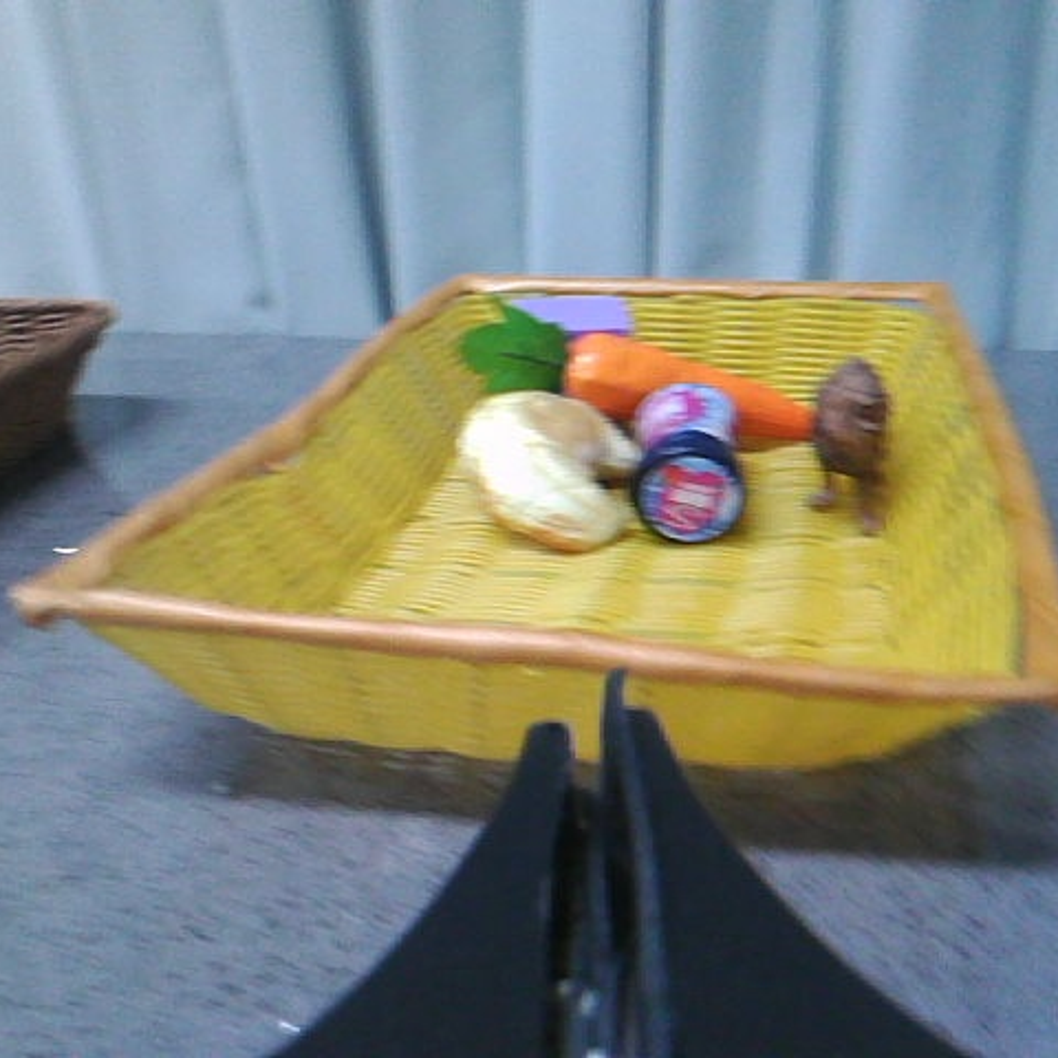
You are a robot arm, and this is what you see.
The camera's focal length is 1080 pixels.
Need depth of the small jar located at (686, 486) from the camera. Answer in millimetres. About 455 millimetres.
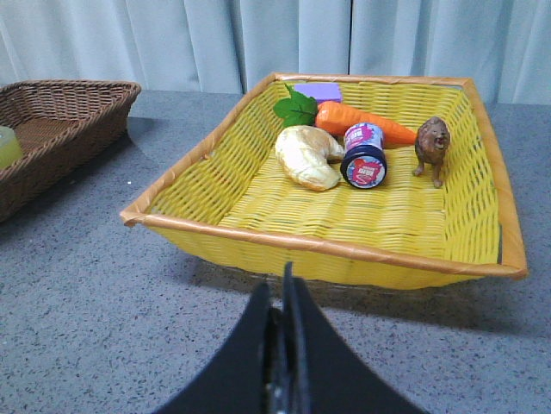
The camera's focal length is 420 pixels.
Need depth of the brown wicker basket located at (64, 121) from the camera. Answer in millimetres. About 688 millimetres.
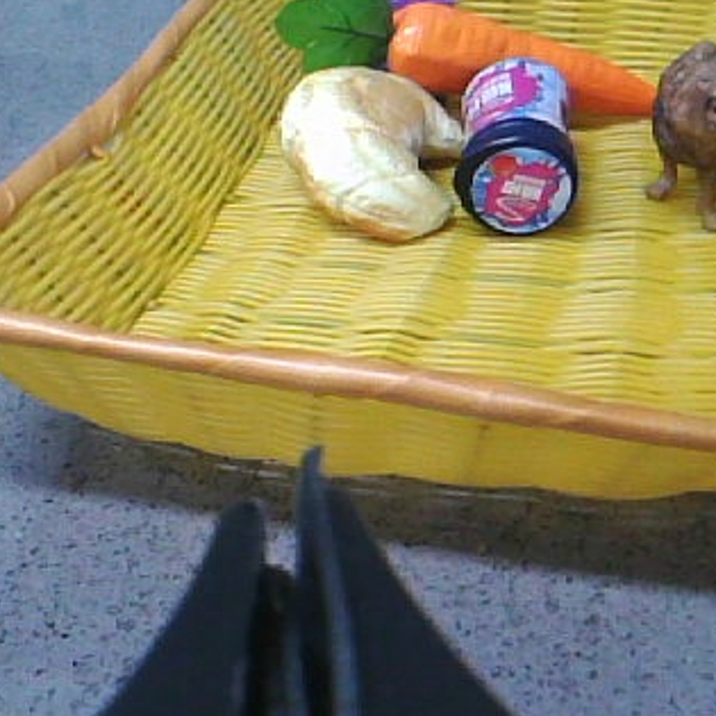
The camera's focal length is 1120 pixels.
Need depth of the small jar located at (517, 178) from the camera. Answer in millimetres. About 452 millimetres.
